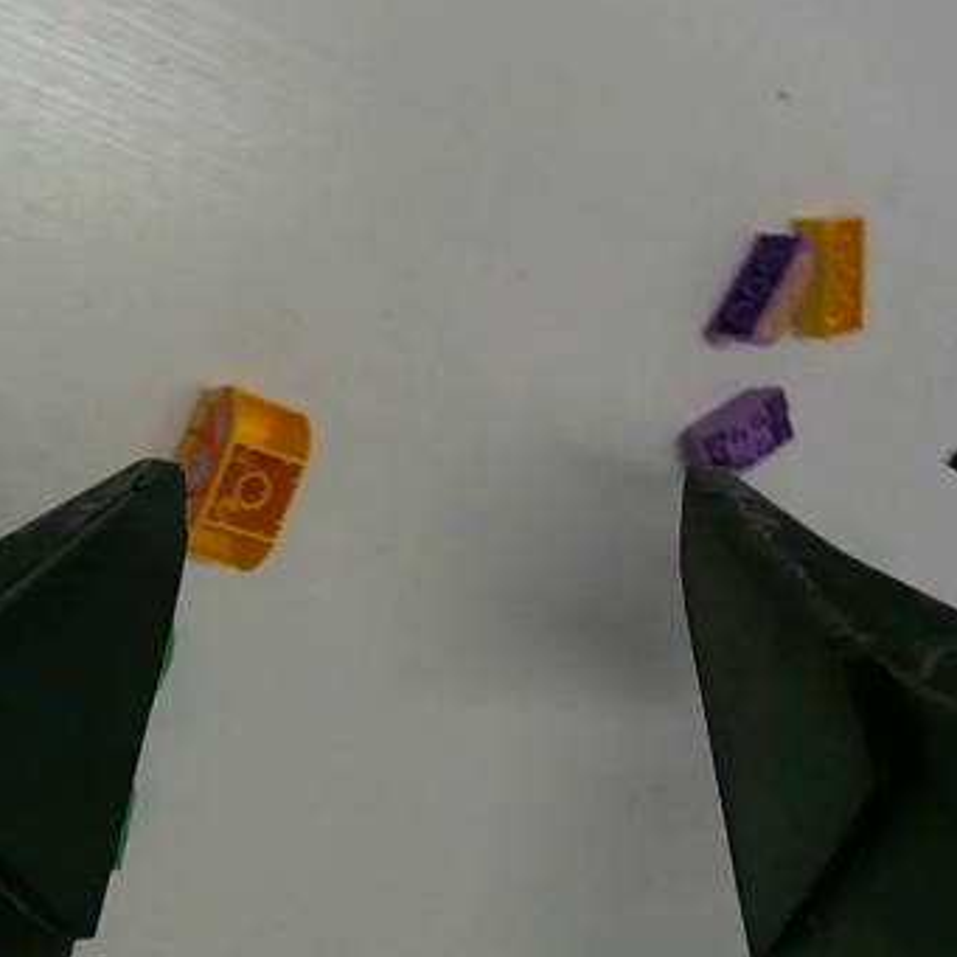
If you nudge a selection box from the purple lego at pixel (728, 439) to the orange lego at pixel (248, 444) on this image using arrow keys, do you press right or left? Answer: left
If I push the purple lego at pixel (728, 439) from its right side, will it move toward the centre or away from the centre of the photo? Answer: toward the centre
